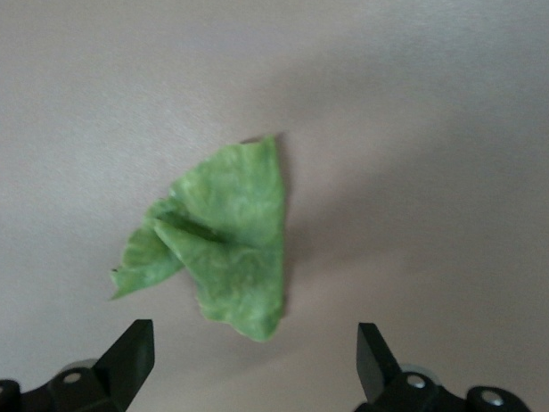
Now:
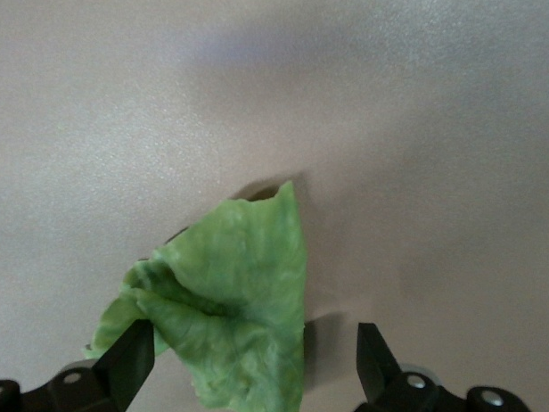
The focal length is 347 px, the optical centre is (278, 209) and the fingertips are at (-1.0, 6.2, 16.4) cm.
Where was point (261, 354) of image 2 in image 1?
[249, 270]
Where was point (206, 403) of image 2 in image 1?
[207, 314]
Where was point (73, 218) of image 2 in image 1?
[108, 166]
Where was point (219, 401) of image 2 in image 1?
[217, 312]
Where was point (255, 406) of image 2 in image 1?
[245, 314]
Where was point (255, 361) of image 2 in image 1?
[244, 276]
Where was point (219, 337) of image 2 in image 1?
[218, 255]
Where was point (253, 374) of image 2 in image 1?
[243, 286]
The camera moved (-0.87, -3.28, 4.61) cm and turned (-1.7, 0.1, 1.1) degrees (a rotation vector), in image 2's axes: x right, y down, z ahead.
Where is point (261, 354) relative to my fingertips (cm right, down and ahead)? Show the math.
Same point in image 1: (249, 270)
Lens distortion: small
With the camera's turn undone = (249, 270) rotated by (1.7, -0.1, -1.1) degrees = (250, 260)
Disparity in y = 260 - 354 = -94 px
Pixels from centre = 260 - 209 = 51 px
Depth = (focal length * move down - pixels from centre * move ahead) / disparity = (347 * (-3.28) - 51 * 4.61) / (-94) = (-1138.16 - 235.11) / (-94) = -1373.27 / (-94) = 14.6 cm
Right of the camera = (x - centre x) * depth / focal length = (261 - 278) * 14.6 / 347 = -0.7 cm
Down from the camera = (y - centre y) * depth / focal length = (354 - 209) * 14.6 / 347 = 6.1 cm
Offset = (right, down, depth) - fingertips = (-0.7, 6.1, 14.6) - (-1.0, 6.2, 16.4) = (0.3, -0.1, -1.8) cm
If I closed now, would that point be between the fingertips? yes
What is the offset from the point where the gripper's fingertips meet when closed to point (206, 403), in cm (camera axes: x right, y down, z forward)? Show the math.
Same point in image 1: (207, 314)
Lens distortion: small
With the camera's turn undone = (207, 314) rotated by (1.7, -0.1, -1.1) degrees = (209, 304)
Disparity in y = 304 - 403 = -99 px
Pixels from centre = 304 - 209 = 95 px
Depth = (focal length * move down - pixels from centre * move ahead) / disparity = (347 * (-3.28) - 95 * 4.61) / (-99) = (-1138.16 - 437.95) / (-99) = -1576.11 / (-99) = 15.9 cm
Right of the camera ≈ -3.4 cm
Down from the camera ≈ 9.0 cm
Offset = (right, down, depth) - fingertips = (-3.4, 9.0, 15.9) - (-1.0, 6.2, 16.4) = (-2.4, 2.8, -0.5) cm
If I closed now, would that point be between the fingertips? no
